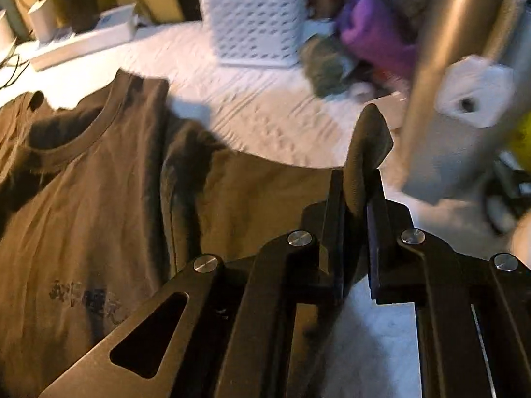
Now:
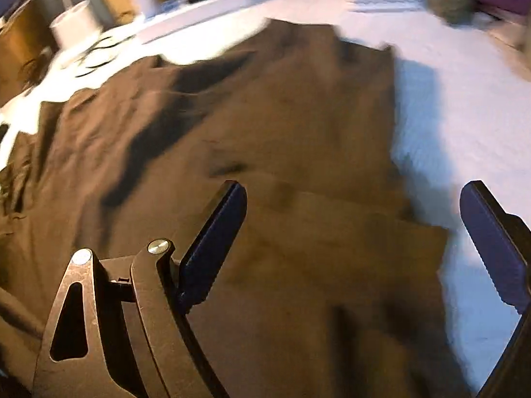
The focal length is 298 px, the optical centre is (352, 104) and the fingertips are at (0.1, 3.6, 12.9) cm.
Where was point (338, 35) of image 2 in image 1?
[170, 103]
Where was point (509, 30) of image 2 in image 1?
[389, 106]
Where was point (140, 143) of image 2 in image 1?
[3, 194]
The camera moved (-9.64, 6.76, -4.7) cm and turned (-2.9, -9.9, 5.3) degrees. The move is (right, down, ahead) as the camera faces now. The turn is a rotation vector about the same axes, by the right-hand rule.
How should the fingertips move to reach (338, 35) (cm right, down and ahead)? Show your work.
Same point in image 1: (170, 103)
Lens distortion: too large to triangulate
Estimated depth ≈ 29.1 cm
Right of the camera ≈ -1.4 cm
Down from the camera ≈ -6.9 cm
Offset = (right, down, depth) - fingertips = (-1.4, -6.9, 29.1) - (0.1, 3.6, 12.9) = (-1.5, -10.5, 16.2) cm
Between the fingers? no
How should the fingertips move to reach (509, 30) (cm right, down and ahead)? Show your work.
Same point in image 1: (389, 106)
Lens distortion: too large to triangulate
Estimated depth ≈ 28.9 cm
Right of the camera ≈ 17.3 cm
Down from the camera ≈ -8.2 cm
Offset = (right, down, depth) - fingertips = (17.3, -8.2, 28.9) - (0.1, 3.6, 12.9) = (17.2, -11.8, 16.0) cm
Between the fingers? no
